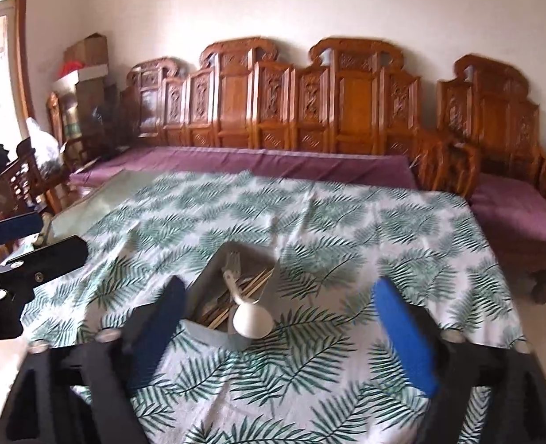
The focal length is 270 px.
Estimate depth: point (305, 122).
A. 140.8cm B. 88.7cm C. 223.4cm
A. 140.8cm
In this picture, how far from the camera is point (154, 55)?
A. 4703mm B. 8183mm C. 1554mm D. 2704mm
C. 1554mm
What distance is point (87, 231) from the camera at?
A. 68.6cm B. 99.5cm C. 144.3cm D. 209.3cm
A. 68.6cm
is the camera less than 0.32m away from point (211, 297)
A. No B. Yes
A. No
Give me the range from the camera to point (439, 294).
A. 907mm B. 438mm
B. 438mm
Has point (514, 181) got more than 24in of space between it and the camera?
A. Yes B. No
A. Yes
